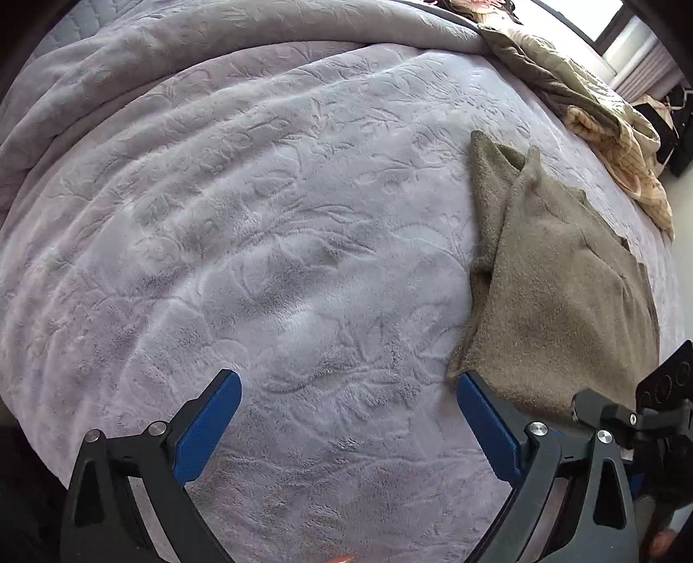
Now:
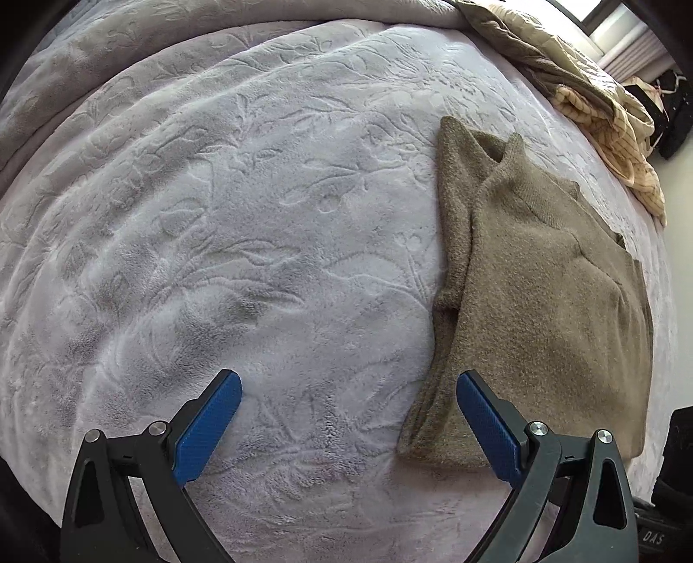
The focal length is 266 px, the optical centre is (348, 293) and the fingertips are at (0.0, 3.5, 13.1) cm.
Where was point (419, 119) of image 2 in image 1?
[453, 132]
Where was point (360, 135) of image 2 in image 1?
[411, 140]
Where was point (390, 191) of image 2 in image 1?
[435, 183]
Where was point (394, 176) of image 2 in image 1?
[437, 173]
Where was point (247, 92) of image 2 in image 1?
[319, 98]
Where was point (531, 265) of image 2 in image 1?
[546, 246]
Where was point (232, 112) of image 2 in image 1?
[309, 112]
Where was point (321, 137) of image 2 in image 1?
[382, 139]
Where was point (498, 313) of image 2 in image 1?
[521, 275]
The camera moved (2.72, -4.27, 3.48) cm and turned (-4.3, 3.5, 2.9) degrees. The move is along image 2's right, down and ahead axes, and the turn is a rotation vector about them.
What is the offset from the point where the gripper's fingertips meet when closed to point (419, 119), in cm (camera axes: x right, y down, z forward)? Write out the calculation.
Match in image 1: (453, 132)
Lens distortion: too large to triangulate
Depth ≈ 17.8 cm
Right of the camera ≈ 5.8 cm
Down from the camera ≈ -14.2 cm
Offset = (right, down, depth) − fingertips = (5.8, -14.2, 17.8) − (0.0, 3.5, 13.1) = (5.8, -17.7, 4.7) cm
Would the fingertips close on that exact spot? no
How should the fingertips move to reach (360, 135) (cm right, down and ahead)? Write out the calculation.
Match in image 1: (411, 140)
Lens distortion: too large to triangulate
Depth ≈ 15.8 cm
Right of the camera ≈ 0.8 cm
Down from the camera ≈ -10.7 cm
Offset = (right, down, depth) − fingertips = (0.8, -10.7, 15.8) − (0.0, 3.5, 13.1) = (0.8, -14.2, 2.7) cm
Would the fingertips close on that exact spot? no
